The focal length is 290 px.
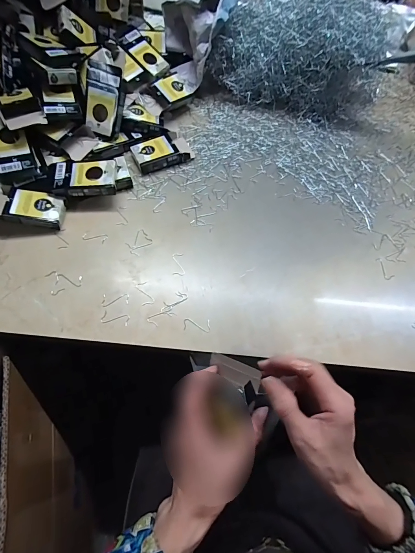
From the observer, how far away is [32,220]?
1.363 feet

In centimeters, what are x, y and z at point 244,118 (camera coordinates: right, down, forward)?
(7.2, -30.5, 56.7)

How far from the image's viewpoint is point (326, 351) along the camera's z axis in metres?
0.373

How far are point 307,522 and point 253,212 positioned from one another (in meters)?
0.493

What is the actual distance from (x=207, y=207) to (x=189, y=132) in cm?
17.5

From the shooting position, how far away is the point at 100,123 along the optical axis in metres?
0.480

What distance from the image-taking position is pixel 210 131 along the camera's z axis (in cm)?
54.9

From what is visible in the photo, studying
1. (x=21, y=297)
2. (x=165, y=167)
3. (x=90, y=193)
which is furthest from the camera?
(x=165, y=167)

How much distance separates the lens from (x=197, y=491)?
276 mm

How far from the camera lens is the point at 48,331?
0.366 meters

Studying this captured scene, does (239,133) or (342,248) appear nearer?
(342,248)

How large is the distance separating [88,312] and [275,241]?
0.283 metres

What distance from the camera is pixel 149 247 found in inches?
16.99

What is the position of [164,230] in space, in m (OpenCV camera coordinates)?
(-0.064, -0.069, 0.445)

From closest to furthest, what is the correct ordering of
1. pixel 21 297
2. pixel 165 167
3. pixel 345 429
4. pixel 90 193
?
pixel 345 429, pixel 21 297, pixel 90 193, pixel 165 167

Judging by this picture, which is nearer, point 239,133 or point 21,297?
point 21,297

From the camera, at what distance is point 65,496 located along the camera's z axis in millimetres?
491

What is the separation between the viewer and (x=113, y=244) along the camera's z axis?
0.432 m

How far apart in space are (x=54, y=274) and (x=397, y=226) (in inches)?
20.56

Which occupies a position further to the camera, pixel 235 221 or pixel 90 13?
pixel 90 13

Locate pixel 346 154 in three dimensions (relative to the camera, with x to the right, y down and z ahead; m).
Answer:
(0.253, -0.223, 0.538)

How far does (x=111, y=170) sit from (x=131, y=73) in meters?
0.225

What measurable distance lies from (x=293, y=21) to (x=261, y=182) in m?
0.268
